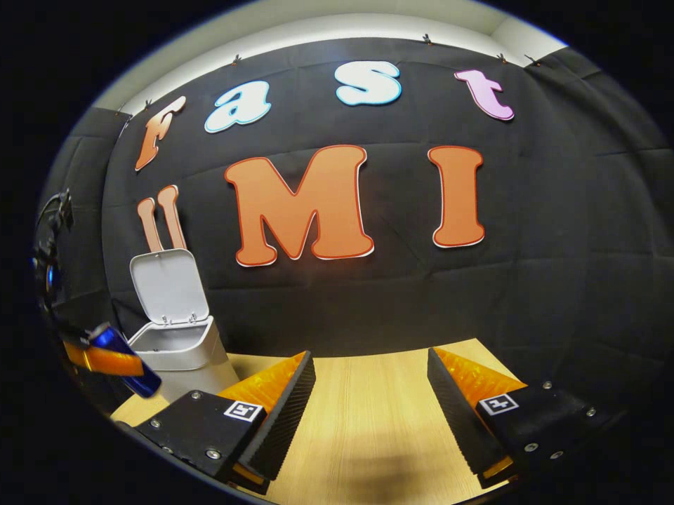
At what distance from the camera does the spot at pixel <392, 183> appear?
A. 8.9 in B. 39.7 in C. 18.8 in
C.
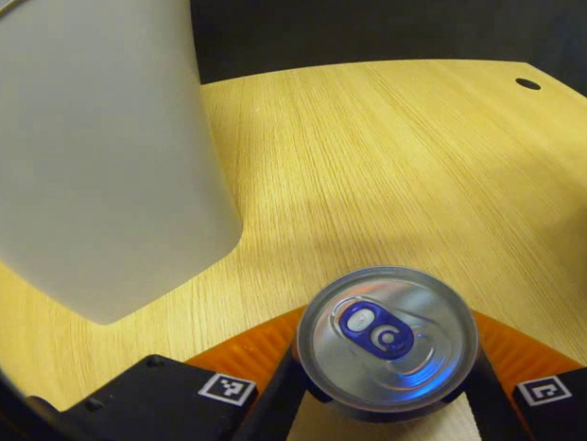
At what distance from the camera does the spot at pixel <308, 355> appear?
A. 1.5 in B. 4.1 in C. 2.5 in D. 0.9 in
B.
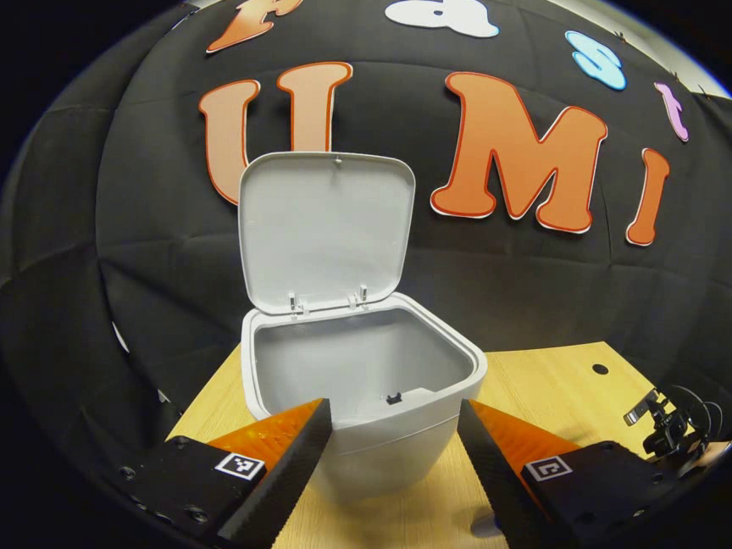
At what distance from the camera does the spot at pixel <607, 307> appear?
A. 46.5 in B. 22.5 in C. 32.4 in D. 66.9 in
B.
